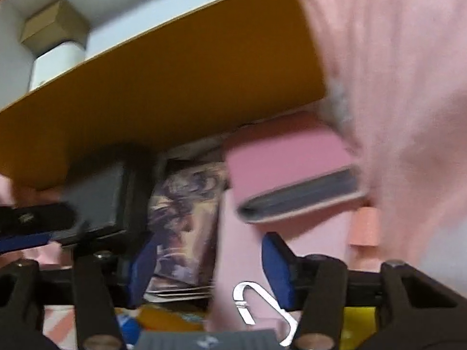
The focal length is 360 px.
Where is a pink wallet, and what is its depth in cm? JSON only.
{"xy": [289, 165], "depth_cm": 21.0}
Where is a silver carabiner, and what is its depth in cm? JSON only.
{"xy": [243, 285], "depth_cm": 19.5}
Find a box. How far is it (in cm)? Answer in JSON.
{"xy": [200, 46], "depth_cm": 18.6}
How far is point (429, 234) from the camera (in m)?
0.16
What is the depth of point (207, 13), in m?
0.17
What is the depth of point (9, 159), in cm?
27.1
